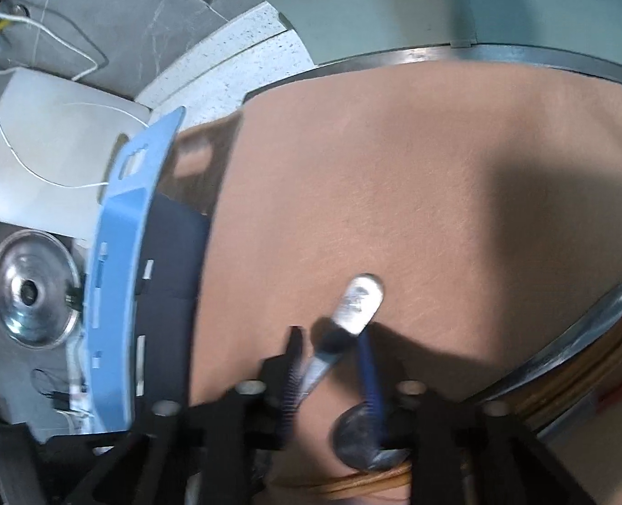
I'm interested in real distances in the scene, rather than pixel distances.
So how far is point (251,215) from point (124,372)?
6 in

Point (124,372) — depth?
6 in

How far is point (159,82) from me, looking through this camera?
15 in

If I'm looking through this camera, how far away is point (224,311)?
7 in

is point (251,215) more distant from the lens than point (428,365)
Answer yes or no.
yes

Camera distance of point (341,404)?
5 in

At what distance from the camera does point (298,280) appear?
6 in

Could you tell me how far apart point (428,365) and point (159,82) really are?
21 in

